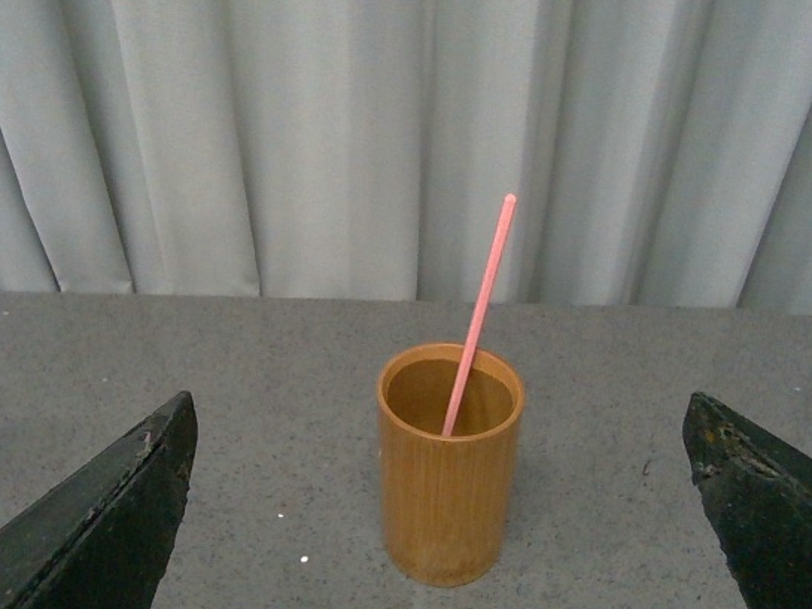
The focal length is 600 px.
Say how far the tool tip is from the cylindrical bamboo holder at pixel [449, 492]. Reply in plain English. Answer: About 24.3 centimetres.
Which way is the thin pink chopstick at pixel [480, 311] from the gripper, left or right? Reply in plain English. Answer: Going by the photo, right.
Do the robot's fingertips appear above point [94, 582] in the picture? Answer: Yes.
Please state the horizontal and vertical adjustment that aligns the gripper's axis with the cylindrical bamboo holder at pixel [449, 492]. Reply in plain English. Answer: Shift 2.9 centimetres right and 19.4 centimetres down.
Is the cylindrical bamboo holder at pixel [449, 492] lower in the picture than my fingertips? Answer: Yes.
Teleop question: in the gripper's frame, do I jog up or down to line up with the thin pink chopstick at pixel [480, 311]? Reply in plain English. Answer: Go down.
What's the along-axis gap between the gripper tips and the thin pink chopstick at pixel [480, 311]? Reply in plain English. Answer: Approximately 22.1 centimetres.
